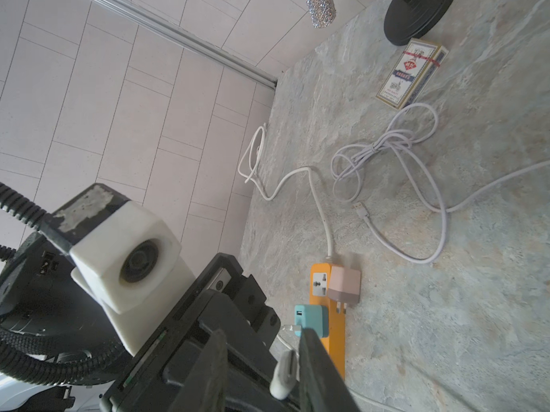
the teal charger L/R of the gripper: Right.
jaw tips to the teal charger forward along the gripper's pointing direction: 0.21 m.
